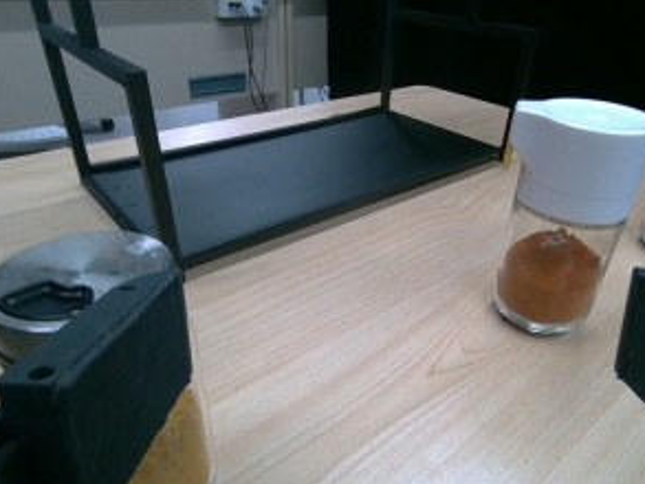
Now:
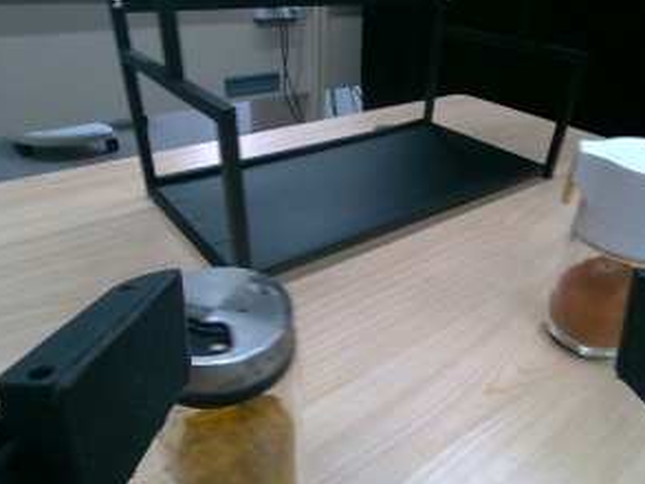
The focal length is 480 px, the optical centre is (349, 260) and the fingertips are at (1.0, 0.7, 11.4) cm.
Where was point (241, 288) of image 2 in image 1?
[118, 250]
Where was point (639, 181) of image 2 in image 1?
[576, 137]
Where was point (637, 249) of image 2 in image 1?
[580, 213]
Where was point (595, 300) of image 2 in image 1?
[542, 273]
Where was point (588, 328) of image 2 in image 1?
[537, 303]
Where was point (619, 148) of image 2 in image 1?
[557, 107]
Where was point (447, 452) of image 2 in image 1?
[381, 437]
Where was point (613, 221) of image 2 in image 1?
[553, 183]
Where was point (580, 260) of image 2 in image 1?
[528, 234]
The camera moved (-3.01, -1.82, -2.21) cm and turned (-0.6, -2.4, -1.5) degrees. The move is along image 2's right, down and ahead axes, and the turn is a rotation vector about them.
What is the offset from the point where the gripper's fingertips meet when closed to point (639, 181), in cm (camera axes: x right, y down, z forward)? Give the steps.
Same point in image 1: (576, 137)
Lens distortion: small
With the camera's turn undone = (576, 137) rotated by (0.6, 2.4, 1.5) degrees = (605, 135)
Shift in y = 135 − 181 = -46 px
Pixels from centre = 135 − 260 = -125 px
Depth = (focal length × move down − pixels from centre × move ahead) / shift = (480 × (-1.82) − (-125) × (-2.21)) / (-46) = (-873.6 − 276.25) / (-46) = -1149.85 / (-46) = 25.0 cm
Right of the camera = (x − centre x) × depth / focal length = (639 − 349) × 25.0 / 480 = 15.1 cm
Down from the camera = (y − centre y) × depth / focal length = (181 − 260) × 25.0 / 480 = -4.1 cm
Offset = (right, down, depth) − fingertips = (15.1, -4.1, 25.0) − (1.0, 0.7, 11.4) = (14.1, -4.8, 13.6) cm
Would closing now pinch that exact spot? no
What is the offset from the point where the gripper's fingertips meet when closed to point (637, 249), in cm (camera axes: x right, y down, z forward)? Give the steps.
Same point in image 1: (580, 213)
Lens distortion: small
With the camera's turn undone = (580, 213) rotated by (0.6, 2.4, 1.5) degrees = (607, 213)
Shift in y = 213 − 249 = -36 px
Pixels from centre = 213 − 260 = -47 px
Depth = (focal length × move down − pixels from centre × move ahead) / shift = (480 × (-1.82) − (-47) × (-2.21)) / (-36) = (-873.6 − 103.87) / (-36) = -977.47 / (-36) = 27.2 cm
Right of the camera ≈ 16.5 cm
Down from the camera ≈ -0.6 cm
Offset = (right, down, depth) − fingertips = (16.5, -0.6, 27.2) − (1.0, 0.7, 11.4) = (15.5, -1.3, 15.8) cm
Would closing now pinch that exact spot? no
